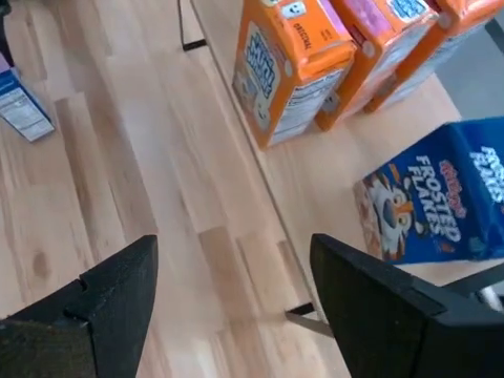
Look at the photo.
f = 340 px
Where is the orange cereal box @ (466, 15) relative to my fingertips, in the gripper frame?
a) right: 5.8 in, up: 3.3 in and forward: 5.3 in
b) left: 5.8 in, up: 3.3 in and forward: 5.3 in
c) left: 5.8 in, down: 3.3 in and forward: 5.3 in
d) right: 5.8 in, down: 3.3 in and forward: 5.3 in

a)

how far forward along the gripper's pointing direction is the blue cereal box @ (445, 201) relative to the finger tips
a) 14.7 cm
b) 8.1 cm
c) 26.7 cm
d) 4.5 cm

b)

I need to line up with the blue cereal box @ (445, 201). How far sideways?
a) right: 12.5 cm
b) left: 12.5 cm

a)

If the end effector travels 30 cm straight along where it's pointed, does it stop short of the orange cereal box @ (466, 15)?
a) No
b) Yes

a)

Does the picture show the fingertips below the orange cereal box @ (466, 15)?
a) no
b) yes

b)

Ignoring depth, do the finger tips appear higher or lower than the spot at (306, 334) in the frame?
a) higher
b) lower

a)

